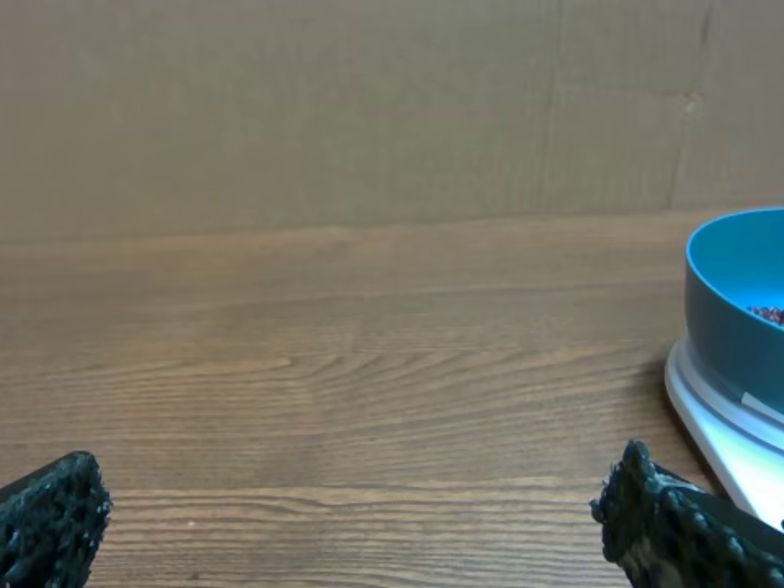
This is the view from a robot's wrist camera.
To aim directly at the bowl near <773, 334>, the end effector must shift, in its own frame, down.
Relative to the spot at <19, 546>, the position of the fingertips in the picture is higher.
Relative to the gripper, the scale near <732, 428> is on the right.
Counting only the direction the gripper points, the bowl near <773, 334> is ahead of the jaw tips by 5.1 inches.
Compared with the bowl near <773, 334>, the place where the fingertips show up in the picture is lower.
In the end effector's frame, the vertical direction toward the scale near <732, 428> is down.
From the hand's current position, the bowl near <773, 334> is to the right.
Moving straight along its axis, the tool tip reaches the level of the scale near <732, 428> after 5.9 inches.
